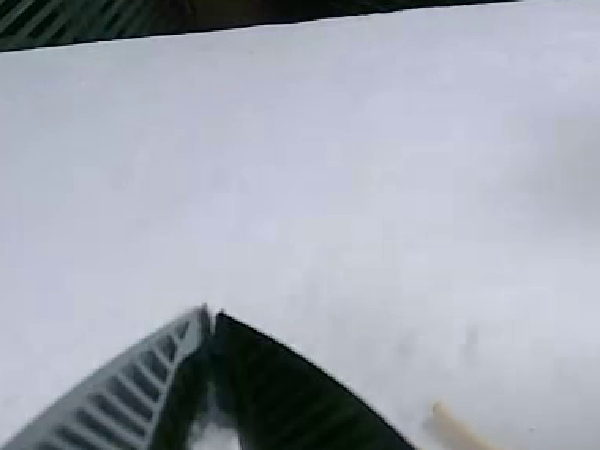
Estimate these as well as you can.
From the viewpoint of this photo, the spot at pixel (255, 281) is 30.7 centimeters away.
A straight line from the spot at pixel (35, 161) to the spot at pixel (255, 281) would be 19.2 centimeters long.
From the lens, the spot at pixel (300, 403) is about 10.9 centimeters away.
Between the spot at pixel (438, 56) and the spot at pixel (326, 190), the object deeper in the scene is the spot at pixel (438, 56).
